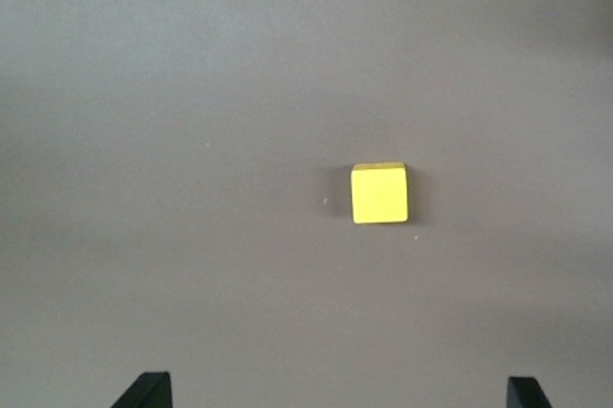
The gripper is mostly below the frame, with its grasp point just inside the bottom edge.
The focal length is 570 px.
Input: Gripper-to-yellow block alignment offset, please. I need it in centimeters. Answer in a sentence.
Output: Correction is 1.3cm to the right and 1.7cm up.
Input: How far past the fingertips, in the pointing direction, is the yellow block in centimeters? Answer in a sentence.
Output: It's 36.1cm.
